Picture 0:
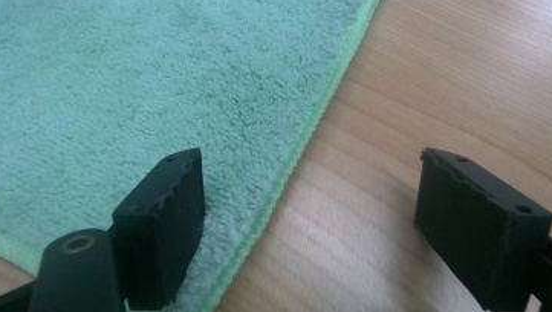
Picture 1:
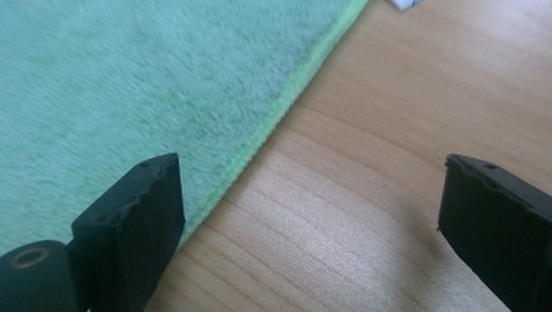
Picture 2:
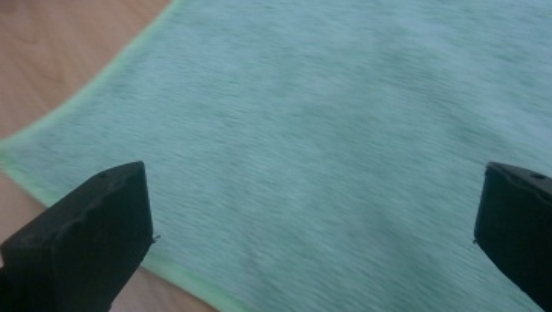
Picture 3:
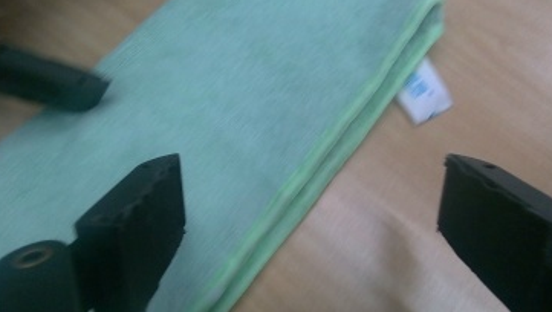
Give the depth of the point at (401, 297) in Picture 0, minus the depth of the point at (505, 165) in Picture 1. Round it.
-2cm
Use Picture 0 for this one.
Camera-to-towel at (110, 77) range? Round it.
12cm
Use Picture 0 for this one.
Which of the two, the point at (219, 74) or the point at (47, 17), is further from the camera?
the point at (47, 17)
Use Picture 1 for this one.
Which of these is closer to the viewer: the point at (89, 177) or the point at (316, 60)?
the point at (89, 177)
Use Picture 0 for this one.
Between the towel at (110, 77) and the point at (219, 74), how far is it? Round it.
4cm
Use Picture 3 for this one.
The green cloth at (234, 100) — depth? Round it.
15cm
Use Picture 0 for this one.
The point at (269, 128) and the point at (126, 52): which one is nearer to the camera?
the point at (269, 128)
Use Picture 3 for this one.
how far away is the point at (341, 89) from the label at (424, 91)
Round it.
4cm
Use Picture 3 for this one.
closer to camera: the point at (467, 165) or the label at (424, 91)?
the point at (467, 165)
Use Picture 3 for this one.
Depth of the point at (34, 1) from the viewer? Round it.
20cm
